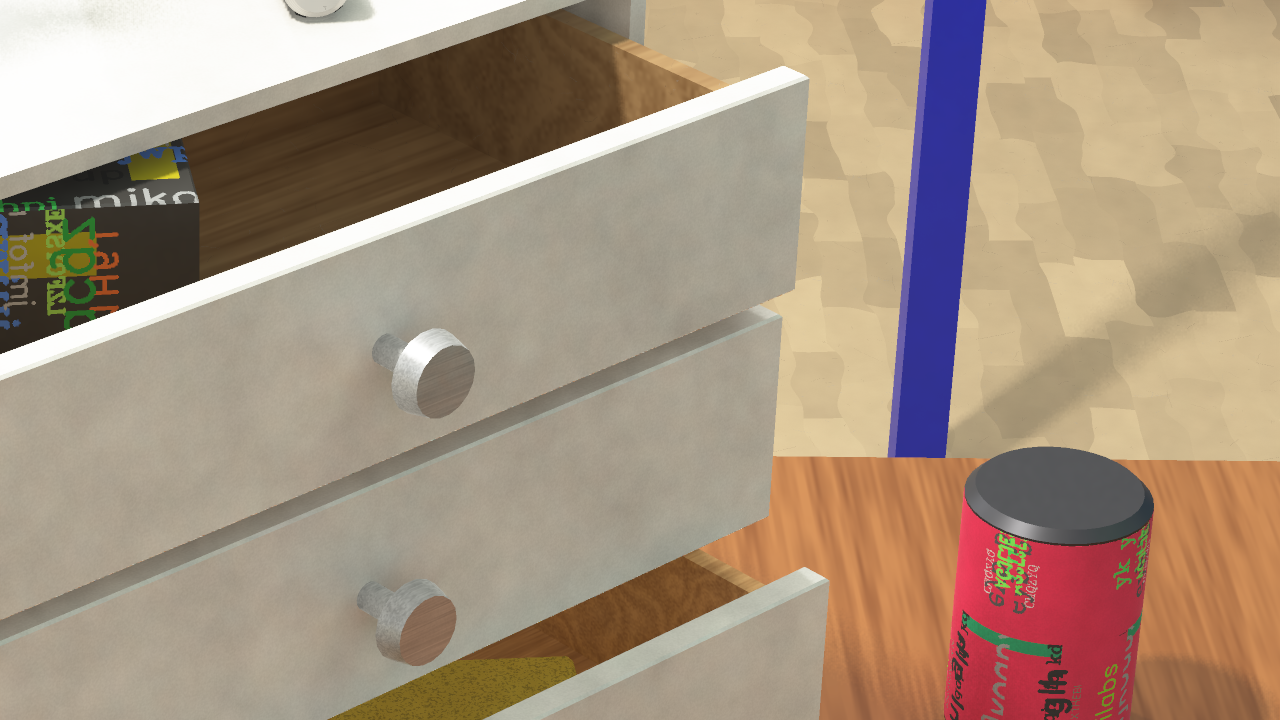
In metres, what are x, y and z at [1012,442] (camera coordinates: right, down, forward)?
(0.282, 0.063, 3.365)

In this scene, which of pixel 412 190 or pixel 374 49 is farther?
pixel 412 190

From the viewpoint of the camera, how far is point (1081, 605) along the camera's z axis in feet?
5.612

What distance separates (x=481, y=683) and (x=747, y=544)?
0.372 meters

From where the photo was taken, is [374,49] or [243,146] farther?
[243,146]

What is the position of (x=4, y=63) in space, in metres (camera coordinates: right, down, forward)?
(-0.202, -0.094, 1.411)

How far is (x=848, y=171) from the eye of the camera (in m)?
3.780

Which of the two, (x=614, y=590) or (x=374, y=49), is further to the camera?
(x=614, y=590)

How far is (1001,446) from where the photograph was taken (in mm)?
3359

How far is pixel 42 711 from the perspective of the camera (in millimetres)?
1314

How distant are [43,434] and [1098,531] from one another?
0.558m

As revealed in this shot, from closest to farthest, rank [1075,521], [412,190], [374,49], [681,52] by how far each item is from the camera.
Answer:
[374,49], [412,190], [1075,521], [681,52]

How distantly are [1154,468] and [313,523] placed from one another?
0.689 m

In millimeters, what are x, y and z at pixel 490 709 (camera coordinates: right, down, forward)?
(-51, 120, 1526)

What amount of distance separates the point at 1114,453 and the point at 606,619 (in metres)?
1.794

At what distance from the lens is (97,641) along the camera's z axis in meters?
1.319

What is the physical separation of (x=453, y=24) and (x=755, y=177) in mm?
111

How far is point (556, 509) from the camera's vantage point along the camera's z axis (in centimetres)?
145.2

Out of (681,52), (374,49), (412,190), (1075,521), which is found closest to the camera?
(374,49)

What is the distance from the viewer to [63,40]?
4.690 feet

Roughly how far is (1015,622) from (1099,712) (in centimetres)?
5.5

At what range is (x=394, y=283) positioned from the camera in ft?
4.423

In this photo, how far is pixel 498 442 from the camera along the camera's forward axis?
55.83 inches
